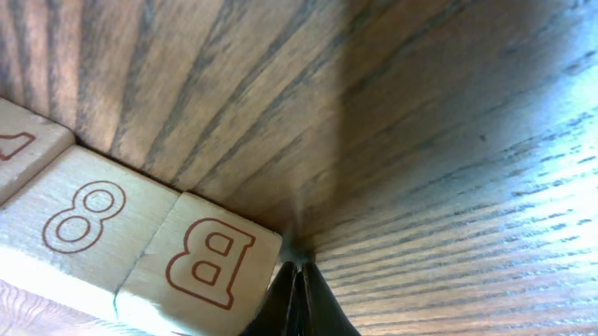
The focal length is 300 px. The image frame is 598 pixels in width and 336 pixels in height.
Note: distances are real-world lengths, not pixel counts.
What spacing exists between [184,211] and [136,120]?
26 mm

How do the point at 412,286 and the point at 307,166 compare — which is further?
the point at 412,286

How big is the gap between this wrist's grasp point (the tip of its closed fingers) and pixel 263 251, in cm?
2.0

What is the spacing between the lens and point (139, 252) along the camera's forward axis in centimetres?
7.2

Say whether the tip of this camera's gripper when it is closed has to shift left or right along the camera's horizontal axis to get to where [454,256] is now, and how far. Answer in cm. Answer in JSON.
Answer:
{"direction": "right", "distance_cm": 3.9}

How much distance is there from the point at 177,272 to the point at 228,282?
0.012 meters

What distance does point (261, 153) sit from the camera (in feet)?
0.212

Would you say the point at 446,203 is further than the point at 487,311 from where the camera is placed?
No

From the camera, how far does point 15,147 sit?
0.070m

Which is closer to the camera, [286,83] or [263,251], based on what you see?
[286,83]

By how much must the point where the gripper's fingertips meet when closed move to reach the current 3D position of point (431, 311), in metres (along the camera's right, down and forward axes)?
(0.043, 0.012, 0.002)

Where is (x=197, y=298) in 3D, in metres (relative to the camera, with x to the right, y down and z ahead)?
(-0.023, 0.031, 0.071)

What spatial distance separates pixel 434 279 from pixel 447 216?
0.093ft

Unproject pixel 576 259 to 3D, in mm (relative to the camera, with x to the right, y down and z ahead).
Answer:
(59, 20, 63)

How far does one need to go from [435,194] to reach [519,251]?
0.026m

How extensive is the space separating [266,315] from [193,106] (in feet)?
0.146

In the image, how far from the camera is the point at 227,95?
0.056 m

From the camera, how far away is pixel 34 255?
6.4cm

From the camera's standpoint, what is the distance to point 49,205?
0.070m

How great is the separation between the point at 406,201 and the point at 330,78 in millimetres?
32

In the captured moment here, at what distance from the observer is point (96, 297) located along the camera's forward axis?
0.068 metres

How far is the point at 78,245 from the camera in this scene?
0.223 ft

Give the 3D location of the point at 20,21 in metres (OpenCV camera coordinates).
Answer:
(-0.052, -0.027, 0.056)

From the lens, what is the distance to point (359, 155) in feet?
0.191
